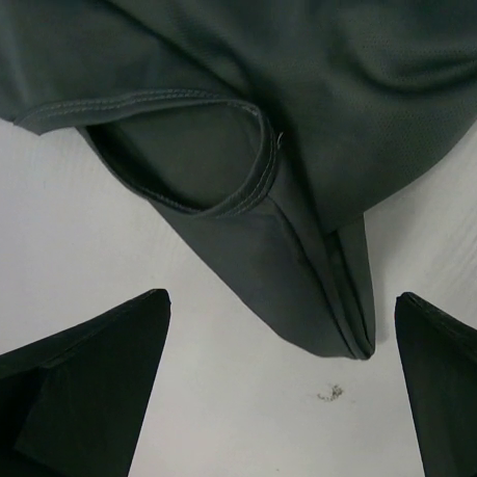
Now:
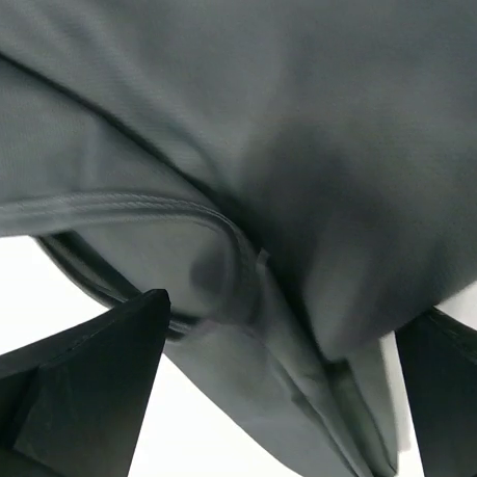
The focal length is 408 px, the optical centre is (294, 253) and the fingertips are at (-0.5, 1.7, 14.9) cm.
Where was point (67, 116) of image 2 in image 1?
[138, 37]
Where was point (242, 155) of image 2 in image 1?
[268, 65]
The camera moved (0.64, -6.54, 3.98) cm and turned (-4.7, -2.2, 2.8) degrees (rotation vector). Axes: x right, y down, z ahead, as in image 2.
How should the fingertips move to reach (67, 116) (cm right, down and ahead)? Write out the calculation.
In image 1: (138, 37)
Lens distortion: small
Without the rotation = (138, 37) rotated by (4.7, 2.2, -2.8) degrees = (137, 4)
Shift in y = 4 - 116 = -112 px
Pixels from centre = 4 - 253 = -249 px
Depth = (focal length * move down - pixels from centre * move ahead) / shift = (408 * (-6.54) - (-249) * 3.98) / (-112) = (-2668.32 - (-991.02)) / (-112) = -1677.3 / (-112) = 15.0 cm
Right of the camera: about -8.5 cm
Down from the camera: about -5.1 cm
From the fingertips = (right, down, depth) - fingertips = (-8.5, -5.1, 15.0) - (-0.5, 1.7, 14.9) = (-8.0, -6.8, 0.1) cm
Between the fingers? no
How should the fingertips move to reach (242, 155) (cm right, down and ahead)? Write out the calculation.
In image 1: (268, 65)
Lens distortion: small
Without the rotation = (268, 65) rotated by (4.7, 2.2, -2.8) degrees = (273, 24)
Shift in y = 24 - 155 = -131 px
Pixels from centre = 24 - 253 = -229 px
Depth = (focal length * move down - pixels from centre * move ahead) / shift = (408 * (-6.54) - (-229) * 3.98) / (-131) = (-2668.32 - (-911.42)) / (-131) = -1756.9 / (-131) = 13.4 cm
Right of the camera = (x - centre x) * depth / focal length = (242 - 294) * 13.4 / 408 = -1.7 cm
Down from the camera = (y - centre y) * depth / focal length = (155 - 253) * 13.4 / 408 = -3.2 cm
From the fingertips = (right, down, depth) - fingertips = (-1.7, -3.2, 13.4) - (-0.5, 1.7, 14.9) = (-1.2, -4.9, -1.5) cm
Between the fingers? no
